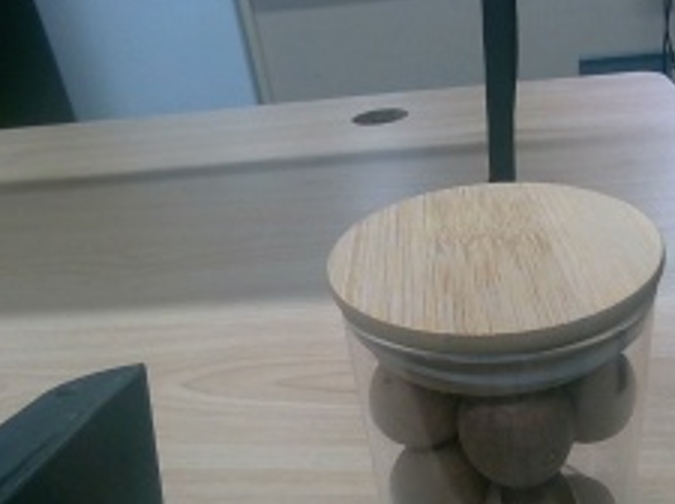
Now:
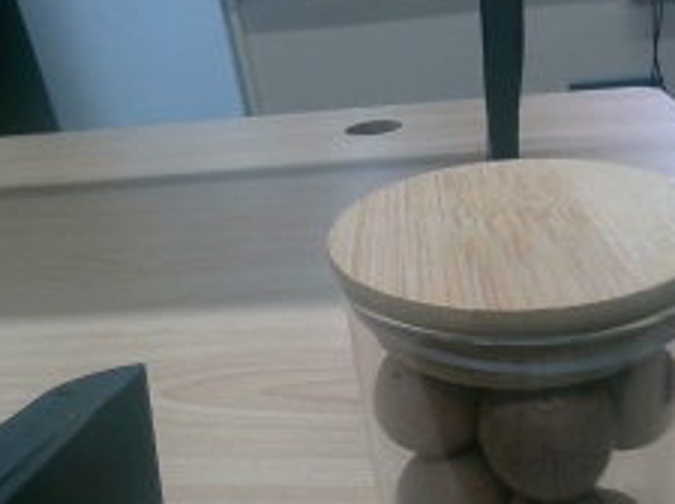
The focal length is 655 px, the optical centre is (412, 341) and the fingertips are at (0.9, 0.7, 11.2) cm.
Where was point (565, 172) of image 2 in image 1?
[538, 197]
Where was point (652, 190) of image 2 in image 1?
[610, 217]
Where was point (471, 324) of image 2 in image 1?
[443, 346]
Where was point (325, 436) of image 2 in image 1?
[333, 425]
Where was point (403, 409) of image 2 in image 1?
[393, 409]
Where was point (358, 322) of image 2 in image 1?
[353, 337]
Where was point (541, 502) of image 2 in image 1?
[511, 489]
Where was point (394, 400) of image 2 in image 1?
[386, 402]
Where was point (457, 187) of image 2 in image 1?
[442, 212]
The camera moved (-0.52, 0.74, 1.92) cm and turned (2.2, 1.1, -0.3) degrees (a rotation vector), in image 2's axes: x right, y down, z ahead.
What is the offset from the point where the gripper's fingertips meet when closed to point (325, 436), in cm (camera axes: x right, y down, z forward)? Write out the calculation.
In image 1: (333, 425)
Lens distortion: small
Corrected for the turn = (333, 425) rotated by (-2.2, -1.1, 0.3) degrees = (319, 450)
Disparity in y = 450 - 436 = 14 px
Pixels from centre = 450 - 341 = 109 px
Depth = (focal length * move down - pixels from centre * move ahead) / disparity = (655 * 0.74 - 109 * 1.92) / 14 = (484.7 - 209.28) / 14 = 275.42 / 14 = 19.7 cm
Right of the camera = (x - centre x) * depth / focal length = (325 - 412) * 19.7 / 655 = -2.6 cm
Down from the camera = (y - centre y) * depth / focal length = (436 - 341) * 19.7 / 655 = 2.9 cm
From the fingertips = (right, down, depth) - fingertips = (-2.6, 2.9, 19.7) - (0.9, 0.7, 11.2) = (-3.5, 2.2, 8.5) cm
Between the fingers? no
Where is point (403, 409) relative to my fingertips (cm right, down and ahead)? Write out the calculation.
In image 1: (393, 409)
Lens distortion: small
Corrected for the turn = (393, 409) rotated by (-2.2, -1.1, 0.3) degrees = (380, 434)
Disparity in y = 434 - 409 = 25 px
Pixels from centre = 434 - 341 = 93 px
Depth = (focal length * move down - pixels from centre * move ahead) / disparity = (655 * 0.74 - 93 * 1.92) / 25 = (484.7 - 178.56) / 25 = 306.14 / 25 = 12.2 cm
Right of the camera = (x - centre x) * depth / focal length = (403 - 412) * 12.2 / 655 = -0.2 cm
Down from the camera = (y - centre y) * depth / focal length = (409 - 341) * 12.2 / 655 = 1.3 cm
From the fingertips = (right, down, depth) - fingertips = (-0.2, 1.3, 12.2) - (0.9, 0.7, 11.2) = (-1.1, 0.6, 1.0) cm
Between the fingers? maybe
